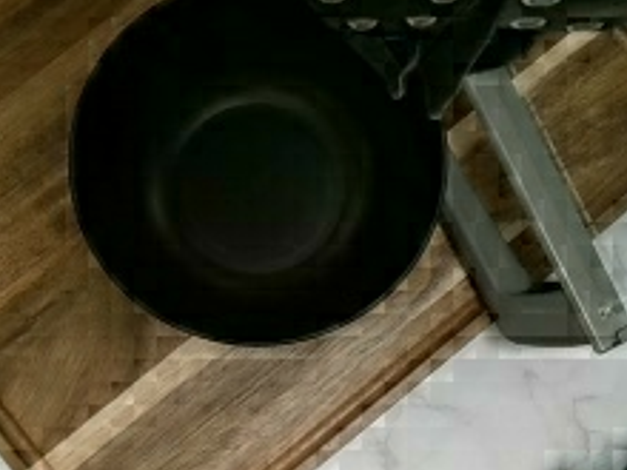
I'd like to know which is nearer the camera: point column 594, row 183 or point column 212, row 329. Answer: point column 212, row 329
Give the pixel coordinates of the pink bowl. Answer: not in view
Not the pixel distance, the real one: how far is point column 149, row 437 from point column 81, row 274? (Unit: centimetres) Answer: 8.9
How far from the camera would you say the round black bowl at column 255, row 160 is? (Unit: centimetres) Answer: 44.8
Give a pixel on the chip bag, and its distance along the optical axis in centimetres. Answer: can't see any chip bag
